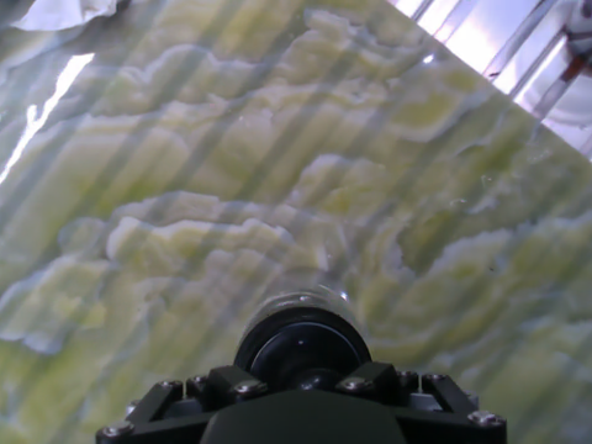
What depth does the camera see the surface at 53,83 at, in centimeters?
37.3 cm
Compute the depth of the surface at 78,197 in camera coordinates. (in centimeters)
37.7 cm
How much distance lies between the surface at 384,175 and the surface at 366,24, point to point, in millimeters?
98 mm
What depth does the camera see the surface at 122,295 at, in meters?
0.379 m
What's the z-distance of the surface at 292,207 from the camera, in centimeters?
36.7 cm
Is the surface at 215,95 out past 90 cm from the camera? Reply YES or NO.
NO
